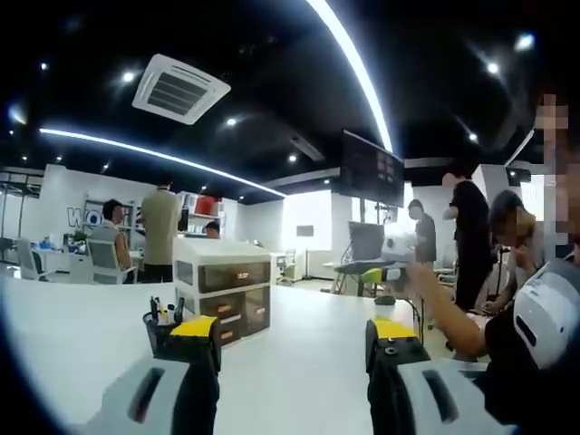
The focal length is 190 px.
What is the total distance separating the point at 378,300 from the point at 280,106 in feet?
8.865

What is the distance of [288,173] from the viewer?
4.803 m

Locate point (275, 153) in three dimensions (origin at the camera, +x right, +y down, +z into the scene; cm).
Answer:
(-38.4, -160.7, 378.6)

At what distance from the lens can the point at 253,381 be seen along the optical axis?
10.08 inches

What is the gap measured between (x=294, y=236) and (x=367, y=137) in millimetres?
3383

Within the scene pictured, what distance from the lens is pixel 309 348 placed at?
0.389 m

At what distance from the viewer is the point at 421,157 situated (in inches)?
121.59

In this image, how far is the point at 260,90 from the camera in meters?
1.977

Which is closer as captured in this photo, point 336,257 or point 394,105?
point 394,105

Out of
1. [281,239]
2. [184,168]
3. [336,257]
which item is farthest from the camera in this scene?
[281,239]

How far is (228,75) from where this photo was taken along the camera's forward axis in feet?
5.415

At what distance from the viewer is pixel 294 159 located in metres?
4.015

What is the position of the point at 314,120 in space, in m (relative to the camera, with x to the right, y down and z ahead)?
(0.329, -1.749, 2.672)

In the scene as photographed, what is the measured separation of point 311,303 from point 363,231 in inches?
19.94

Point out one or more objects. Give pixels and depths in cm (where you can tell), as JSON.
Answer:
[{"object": "black mesh pen cup", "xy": [163, 329]}, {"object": "square vent", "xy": [179, 89], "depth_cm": 125.0}, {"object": "smooth white desk", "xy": [82, 335]}]

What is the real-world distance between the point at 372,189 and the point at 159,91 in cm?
215.4

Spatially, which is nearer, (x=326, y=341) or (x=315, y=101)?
(x=326, y=341)

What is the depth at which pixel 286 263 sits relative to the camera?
475.6 cm
